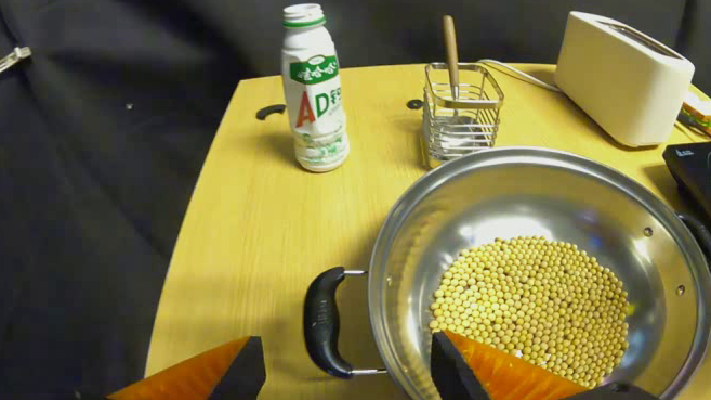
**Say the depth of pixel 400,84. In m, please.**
0.557 m

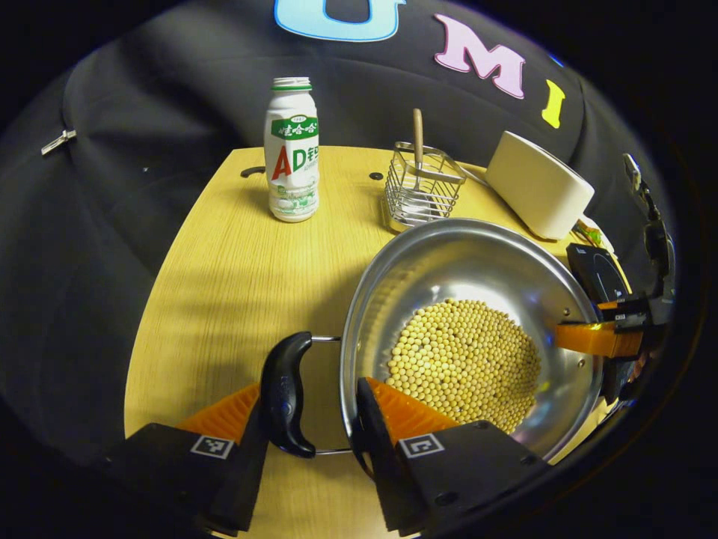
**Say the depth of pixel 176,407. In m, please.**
0.114 m

